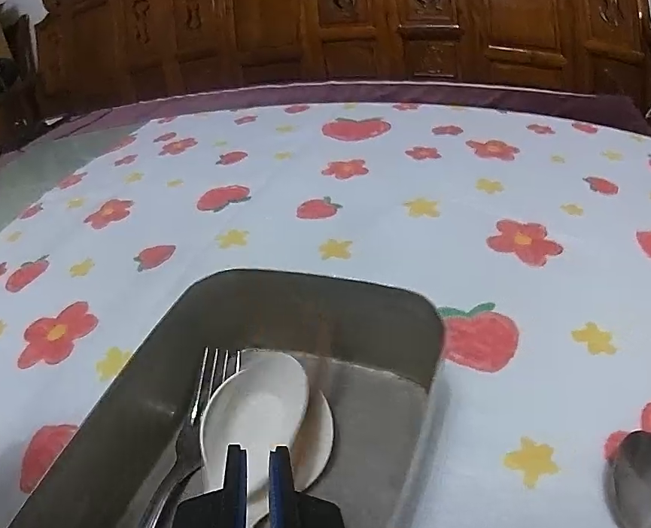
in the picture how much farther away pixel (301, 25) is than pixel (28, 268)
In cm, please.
Roughly 82.7 cm.
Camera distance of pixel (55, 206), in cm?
Roughly 50.3 cm.
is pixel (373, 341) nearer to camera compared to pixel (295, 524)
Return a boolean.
False
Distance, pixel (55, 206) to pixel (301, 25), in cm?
Roughly 97.4 cm.
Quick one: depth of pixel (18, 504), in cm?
Roughly 17.8 cm.
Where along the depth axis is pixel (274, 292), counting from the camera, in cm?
Roughly 22.4 cm.
